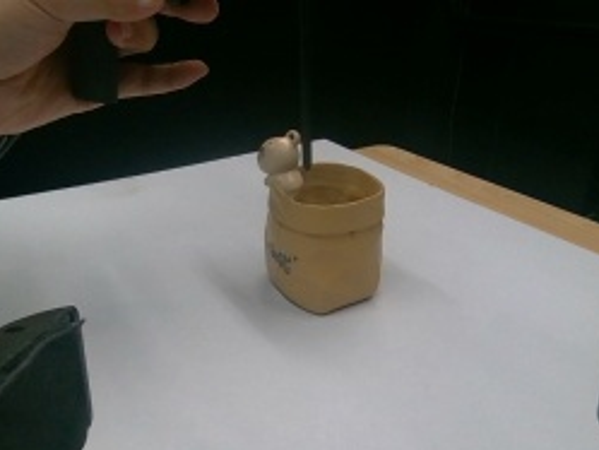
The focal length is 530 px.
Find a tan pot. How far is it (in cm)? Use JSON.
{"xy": [323, 232], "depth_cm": 30.9}
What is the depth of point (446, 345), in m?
0.31
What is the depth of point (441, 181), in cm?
60.0
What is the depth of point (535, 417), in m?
0.26
